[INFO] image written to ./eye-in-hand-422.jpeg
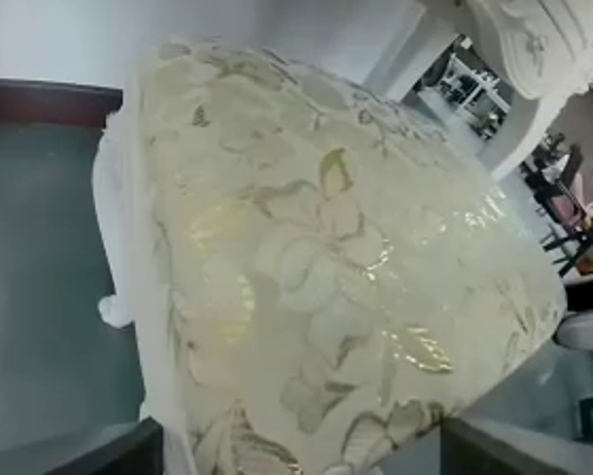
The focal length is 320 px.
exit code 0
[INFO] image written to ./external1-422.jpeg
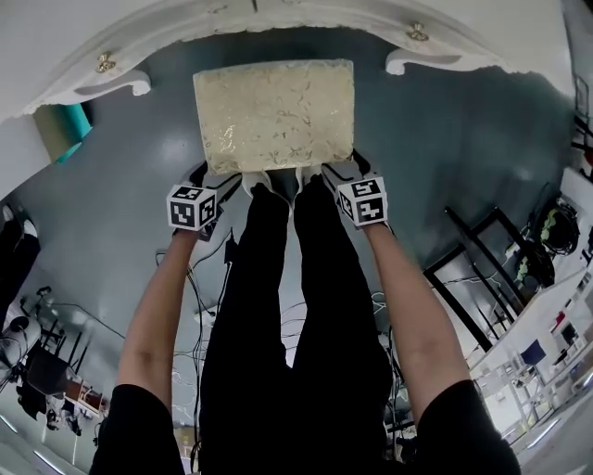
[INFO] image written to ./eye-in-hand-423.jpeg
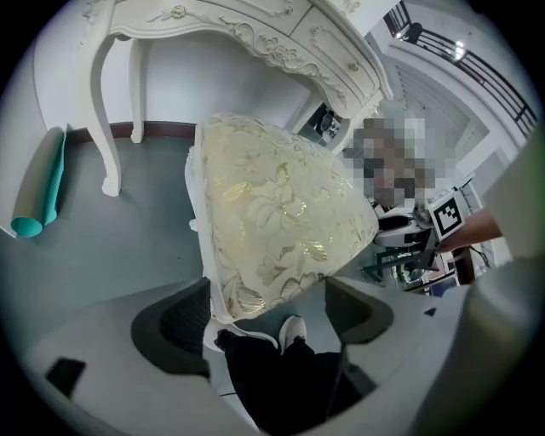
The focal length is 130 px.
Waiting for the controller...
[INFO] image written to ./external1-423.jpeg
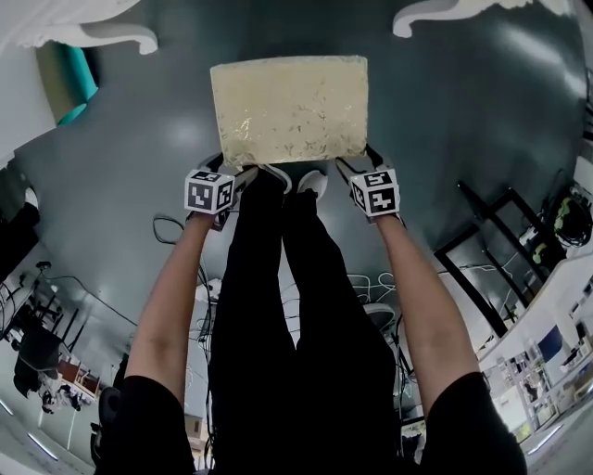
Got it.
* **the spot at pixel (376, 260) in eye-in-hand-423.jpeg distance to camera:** 1.136 metres
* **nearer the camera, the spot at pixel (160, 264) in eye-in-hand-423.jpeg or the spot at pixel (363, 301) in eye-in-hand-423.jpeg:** the spot at pixel (363, 301) in eye-in-hand-423.jpeg
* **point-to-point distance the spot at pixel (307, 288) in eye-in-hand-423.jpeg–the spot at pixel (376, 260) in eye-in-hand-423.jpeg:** 1.579 metres
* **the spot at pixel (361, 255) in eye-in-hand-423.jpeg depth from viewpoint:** 1.048 metres
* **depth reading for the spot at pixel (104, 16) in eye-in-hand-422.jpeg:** 0.510 metres
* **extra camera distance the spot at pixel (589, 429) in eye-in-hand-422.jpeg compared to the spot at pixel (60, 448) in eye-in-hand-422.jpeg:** 0.840 metres
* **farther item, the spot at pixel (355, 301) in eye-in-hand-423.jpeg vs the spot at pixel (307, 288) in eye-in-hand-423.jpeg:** the spot at pixel (307, 288) in eye-in-hand-423.jpeg
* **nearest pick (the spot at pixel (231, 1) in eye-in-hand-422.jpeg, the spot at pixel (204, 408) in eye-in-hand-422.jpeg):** the spot at pixel (204, 408) in eye-in-hand-422.jpeg
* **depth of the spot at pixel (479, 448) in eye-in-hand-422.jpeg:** 0.070 metres
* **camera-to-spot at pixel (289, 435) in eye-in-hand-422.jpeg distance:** 0.082 metres
